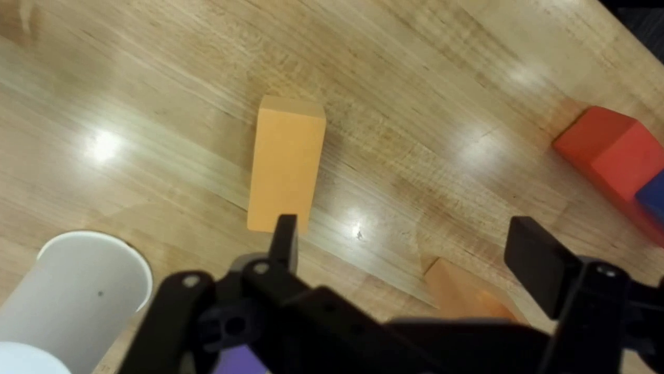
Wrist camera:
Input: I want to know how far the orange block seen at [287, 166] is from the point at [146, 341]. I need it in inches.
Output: 5.4 inches
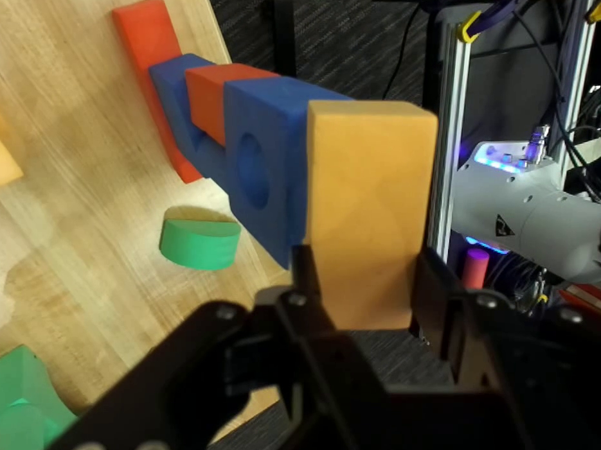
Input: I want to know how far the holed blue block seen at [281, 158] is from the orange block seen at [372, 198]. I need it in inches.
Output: 2.4 inches
